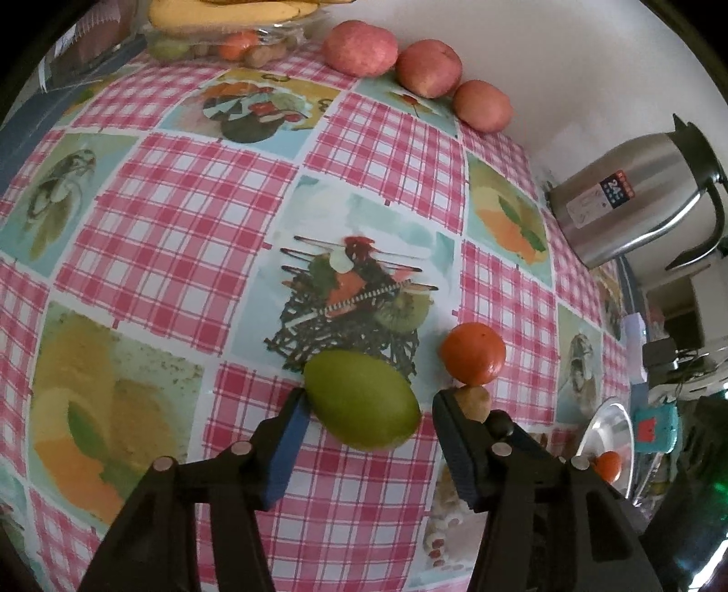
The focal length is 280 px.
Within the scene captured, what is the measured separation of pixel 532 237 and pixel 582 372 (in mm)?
148

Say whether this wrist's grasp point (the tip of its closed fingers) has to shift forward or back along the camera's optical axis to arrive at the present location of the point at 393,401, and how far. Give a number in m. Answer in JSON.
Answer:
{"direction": "back", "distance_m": 0.028}

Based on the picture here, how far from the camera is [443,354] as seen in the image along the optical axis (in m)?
0.147

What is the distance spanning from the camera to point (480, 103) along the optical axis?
22.1cm

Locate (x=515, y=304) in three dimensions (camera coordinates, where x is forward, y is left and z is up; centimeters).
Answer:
(19.8, -11.5, 1.2)

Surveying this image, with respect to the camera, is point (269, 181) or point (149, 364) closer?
point (149, 364)

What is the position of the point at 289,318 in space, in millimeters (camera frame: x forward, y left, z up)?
(133, 39, 1)

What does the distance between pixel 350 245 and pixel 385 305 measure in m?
0.040

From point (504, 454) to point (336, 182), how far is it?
0.554ft

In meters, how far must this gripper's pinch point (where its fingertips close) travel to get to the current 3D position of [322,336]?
0.036

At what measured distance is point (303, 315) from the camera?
0.446 ft

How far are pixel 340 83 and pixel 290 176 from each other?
0.482 feet

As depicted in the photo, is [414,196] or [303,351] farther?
[414,196]

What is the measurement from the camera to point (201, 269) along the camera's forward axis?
0.395 ft

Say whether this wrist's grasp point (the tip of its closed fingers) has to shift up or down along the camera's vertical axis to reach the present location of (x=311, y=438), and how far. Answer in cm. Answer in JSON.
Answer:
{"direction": "down", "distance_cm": 2.1}

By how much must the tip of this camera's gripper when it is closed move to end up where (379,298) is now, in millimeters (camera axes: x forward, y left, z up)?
(23, -6, 47)

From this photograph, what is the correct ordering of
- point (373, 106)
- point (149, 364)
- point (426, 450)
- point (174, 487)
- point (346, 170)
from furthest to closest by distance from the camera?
point (373, 106), point (346, 170), point (426, 450), point (149, 364), point (174, 487)

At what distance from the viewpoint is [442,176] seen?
0.657ft

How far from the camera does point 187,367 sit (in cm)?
10.8

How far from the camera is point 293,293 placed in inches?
5.38

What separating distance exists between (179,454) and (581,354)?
0.337 m

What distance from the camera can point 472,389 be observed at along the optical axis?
144 mm

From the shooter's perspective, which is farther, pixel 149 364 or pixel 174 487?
pixel 149 364

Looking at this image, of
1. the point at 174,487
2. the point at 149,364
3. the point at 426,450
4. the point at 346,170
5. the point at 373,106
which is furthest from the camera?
the point at 373,106

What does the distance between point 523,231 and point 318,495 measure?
10.54 inches

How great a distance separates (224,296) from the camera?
0.123 meters

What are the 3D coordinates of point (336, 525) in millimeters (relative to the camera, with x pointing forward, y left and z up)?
(114, 16, -104)
